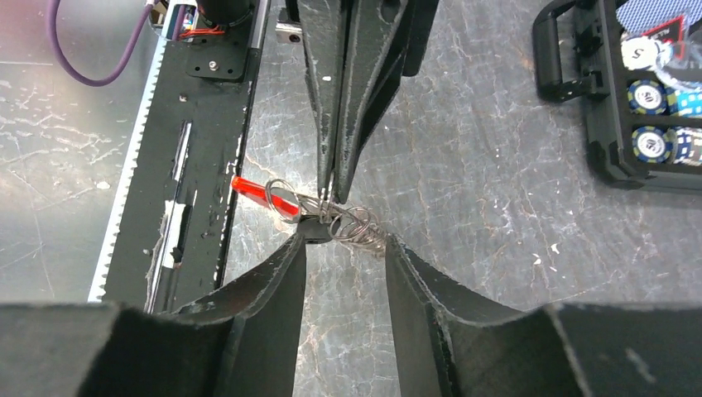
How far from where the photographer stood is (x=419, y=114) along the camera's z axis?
424 mm

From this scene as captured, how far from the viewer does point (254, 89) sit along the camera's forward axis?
0.434 meters

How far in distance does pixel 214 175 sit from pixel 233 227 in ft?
0.209

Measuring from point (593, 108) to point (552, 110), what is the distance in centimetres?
4.3

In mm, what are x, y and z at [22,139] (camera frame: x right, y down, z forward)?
(-376, -70, 409)

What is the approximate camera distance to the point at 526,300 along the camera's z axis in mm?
369

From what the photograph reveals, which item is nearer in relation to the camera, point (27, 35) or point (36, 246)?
point (36, 246)

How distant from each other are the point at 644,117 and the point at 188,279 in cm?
49.9

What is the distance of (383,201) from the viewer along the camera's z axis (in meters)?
0.396

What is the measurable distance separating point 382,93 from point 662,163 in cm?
34.0

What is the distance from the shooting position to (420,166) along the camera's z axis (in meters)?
0.407

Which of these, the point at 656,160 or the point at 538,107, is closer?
the point at 656,160

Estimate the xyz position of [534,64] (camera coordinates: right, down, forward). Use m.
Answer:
(0.231, -0.168, 0.443)

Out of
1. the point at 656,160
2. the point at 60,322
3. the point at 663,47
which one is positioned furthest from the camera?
the point at 663,47

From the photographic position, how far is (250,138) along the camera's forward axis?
41.4cm

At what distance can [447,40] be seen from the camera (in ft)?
1.483

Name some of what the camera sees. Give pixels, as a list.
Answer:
- keyring (354, 230)

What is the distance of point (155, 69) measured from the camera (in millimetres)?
435
